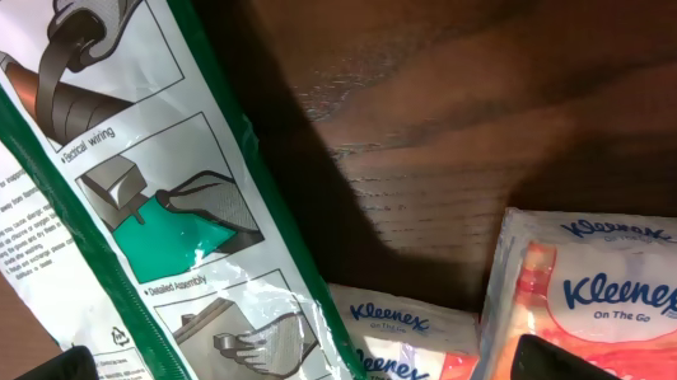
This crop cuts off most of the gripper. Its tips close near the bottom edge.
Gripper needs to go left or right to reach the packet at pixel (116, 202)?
left
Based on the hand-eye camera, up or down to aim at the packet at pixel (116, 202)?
up
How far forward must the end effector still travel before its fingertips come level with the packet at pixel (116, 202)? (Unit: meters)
0.042 m
